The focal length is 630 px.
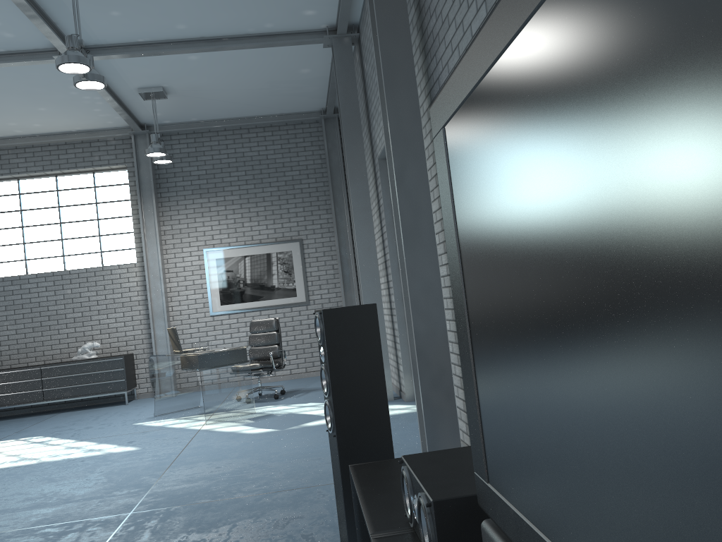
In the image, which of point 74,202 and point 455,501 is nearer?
point 455,501

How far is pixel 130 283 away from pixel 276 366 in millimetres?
3056

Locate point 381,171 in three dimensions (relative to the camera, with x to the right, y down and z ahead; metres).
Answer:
(0.21, -1.02, 6.40)

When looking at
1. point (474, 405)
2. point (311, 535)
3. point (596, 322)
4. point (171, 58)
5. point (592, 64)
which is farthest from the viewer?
point (171, 58)

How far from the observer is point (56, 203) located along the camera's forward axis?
31.1 ft

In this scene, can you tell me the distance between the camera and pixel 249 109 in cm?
909

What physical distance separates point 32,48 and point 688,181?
23.8 ft

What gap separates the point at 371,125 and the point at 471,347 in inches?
227

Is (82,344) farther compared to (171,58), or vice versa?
(82,344)

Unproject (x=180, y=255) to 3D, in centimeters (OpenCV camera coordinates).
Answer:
(-271, -24, 941)

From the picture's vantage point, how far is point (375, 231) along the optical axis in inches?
284

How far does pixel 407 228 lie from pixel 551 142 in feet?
10.1

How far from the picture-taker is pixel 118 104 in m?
7.94

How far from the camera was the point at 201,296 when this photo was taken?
940cm

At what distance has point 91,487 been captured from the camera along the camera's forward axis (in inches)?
170

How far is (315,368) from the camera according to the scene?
950 centimetres

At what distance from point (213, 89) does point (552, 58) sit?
8050mm

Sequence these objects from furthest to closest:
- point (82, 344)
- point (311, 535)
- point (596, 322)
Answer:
1. point (82, 344)
2. point (311, 535)
3. point (596, 322)

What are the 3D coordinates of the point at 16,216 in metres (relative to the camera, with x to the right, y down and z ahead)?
(-5.18, -0.82, 9.41)

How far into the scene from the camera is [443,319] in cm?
373

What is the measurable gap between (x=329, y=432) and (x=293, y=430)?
9.61 ft

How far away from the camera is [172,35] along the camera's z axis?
21.2 ft

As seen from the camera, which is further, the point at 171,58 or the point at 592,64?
the point at 171,58
